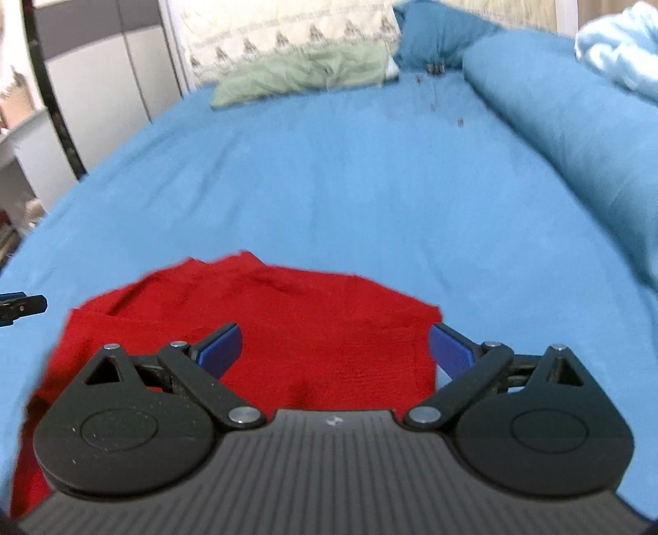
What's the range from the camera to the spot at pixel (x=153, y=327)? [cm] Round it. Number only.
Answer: 26
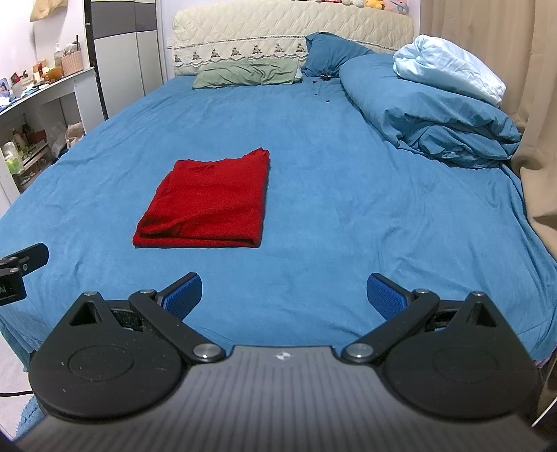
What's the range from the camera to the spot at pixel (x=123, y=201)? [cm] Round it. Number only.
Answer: 56
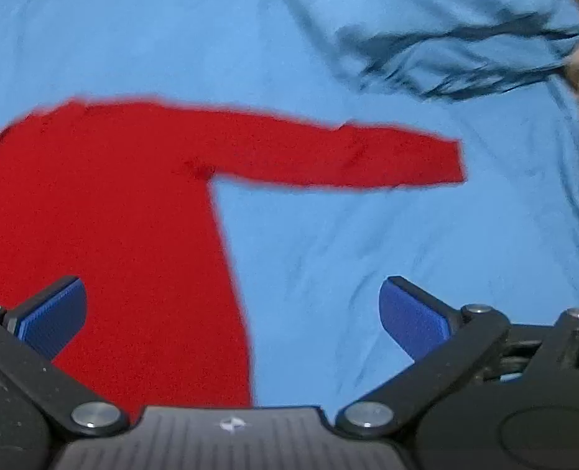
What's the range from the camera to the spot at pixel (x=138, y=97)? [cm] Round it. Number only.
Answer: 78
